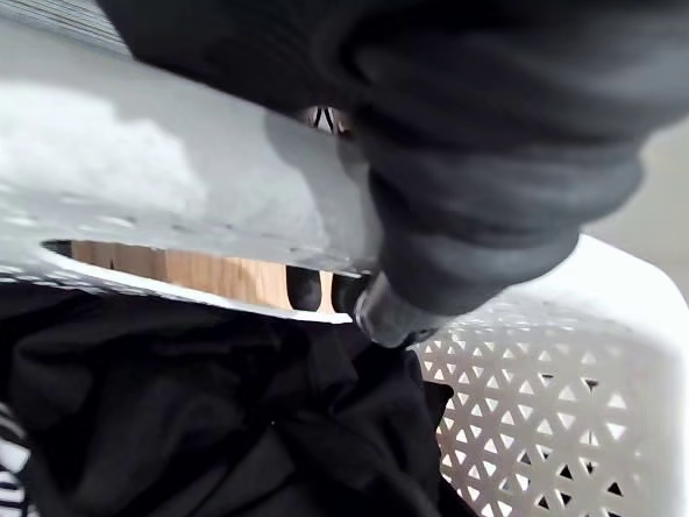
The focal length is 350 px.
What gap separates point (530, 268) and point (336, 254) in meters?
0.037

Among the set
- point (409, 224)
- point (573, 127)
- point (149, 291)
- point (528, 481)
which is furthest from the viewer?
point (528, 481)

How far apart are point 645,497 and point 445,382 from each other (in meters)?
0.105

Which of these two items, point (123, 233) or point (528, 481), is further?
point (528, 481)

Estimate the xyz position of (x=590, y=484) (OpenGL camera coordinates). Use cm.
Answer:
(11.2, -10.3, -15.5)

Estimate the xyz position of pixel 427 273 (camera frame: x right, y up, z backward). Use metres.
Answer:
(0.016, -0.003, -0.066)

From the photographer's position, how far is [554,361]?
173 mm

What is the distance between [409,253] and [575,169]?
29 millimetres

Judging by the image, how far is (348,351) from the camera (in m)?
0.186

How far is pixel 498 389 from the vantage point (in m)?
0.196

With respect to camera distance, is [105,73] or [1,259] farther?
[1,259]

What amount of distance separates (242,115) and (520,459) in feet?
0.686

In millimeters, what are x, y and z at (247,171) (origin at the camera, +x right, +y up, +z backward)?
(-17, 15, -62)

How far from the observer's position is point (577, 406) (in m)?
0.160

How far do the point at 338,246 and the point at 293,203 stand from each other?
0.013 m

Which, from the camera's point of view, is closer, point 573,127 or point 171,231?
point 573,127

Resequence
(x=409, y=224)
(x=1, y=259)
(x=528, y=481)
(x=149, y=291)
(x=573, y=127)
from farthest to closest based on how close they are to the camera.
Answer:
1. (x=528, y=481)
2. (x=149, y=291)
3. (x=1, y=259)
4. (x=409, y=224)
5. (x=573, y=127)

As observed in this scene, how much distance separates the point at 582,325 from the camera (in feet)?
0.444

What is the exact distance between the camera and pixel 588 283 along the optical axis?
0.096 m

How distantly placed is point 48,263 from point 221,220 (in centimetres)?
7.0

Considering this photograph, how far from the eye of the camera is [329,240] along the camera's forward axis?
0.233 feet

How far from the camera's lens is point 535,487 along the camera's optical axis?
6.86 inches

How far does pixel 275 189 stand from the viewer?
0.211 ft
